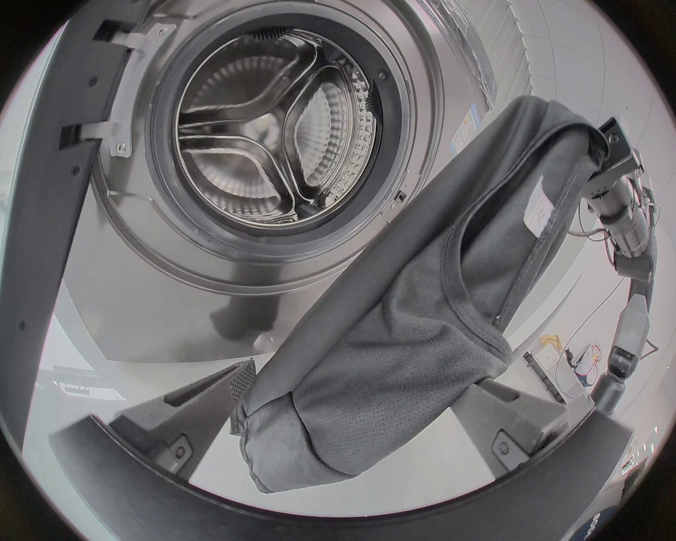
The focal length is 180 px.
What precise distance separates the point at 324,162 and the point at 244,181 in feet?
0.752

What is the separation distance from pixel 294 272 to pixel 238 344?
0.208 meters

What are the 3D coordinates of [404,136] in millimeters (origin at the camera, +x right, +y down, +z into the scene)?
(94, -190, 215)

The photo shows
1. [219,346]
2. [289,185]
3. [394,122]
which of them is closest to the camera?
[394,122]

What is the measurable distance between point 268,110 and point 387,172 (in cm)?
31.0

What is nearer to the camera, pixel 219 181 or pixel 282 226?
pixel 282 226

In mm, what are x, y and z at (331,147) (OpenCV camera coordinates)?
(-18, -349, 460)

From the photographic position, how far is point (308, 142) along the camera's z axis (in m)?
0.417

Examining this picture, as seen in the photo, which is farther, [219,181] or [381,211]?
[219,181]

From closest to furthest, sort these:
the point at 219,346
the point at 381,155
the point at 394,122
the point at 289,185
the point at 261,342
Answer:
the point at 394,122, the point at 381,155, the point at 219,346, the point at 261,342, the point at 289,185

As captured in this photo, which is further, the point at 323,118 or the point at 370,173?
the point at 323,118

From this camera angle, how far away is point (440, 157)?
268mm

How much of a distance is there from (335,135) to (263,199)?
27.3 cm

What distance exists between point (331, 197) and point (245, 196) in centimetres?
24.2

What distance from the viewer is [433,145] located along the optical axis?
0.817ft

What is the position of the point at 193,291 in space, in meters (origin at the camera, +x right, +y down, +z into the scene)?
(-0.197, 0.029, 0.209)

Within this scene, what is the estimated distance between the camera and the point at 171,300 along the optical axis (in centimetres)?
19.8

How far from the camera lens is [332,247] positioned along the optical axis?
0.985 ft

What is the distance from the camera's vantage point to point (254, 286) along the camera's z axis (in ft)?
0.884

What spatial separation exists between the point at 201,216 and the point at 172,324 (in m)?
0.190

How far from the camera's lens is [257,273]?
0.260 metres

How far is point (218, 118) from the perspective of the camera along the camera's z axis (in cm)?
27.5

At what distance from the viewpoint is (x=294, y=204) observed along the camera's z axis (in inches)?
20.35
